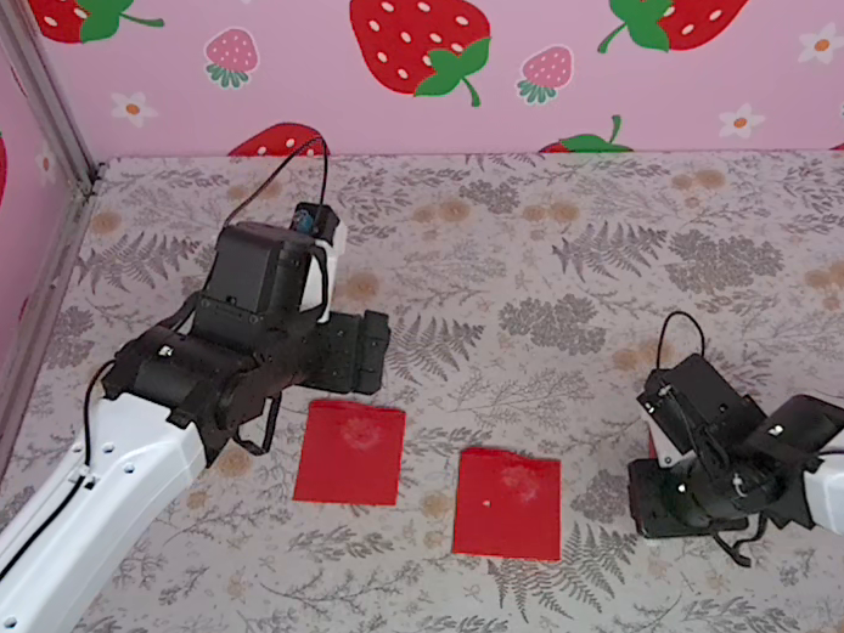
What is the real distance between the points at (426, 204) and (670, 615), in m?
0.593
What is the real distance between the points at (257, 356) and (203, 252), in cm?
58.7
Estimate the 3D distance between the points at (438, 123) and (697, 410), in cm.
65.0
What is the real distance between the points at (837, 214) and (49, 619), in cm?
105.9
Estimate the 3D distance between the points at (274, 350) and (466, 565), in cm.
37.7
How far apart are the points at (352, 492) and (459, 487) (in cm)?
11.4
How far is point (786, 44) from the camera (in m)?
1.132
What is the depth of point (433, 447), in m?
0.966
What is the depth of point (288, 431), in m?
0.980
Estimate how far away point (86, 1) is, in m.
1.072
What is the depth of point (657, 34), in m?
1.115
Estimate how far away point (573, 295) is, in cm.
110.2
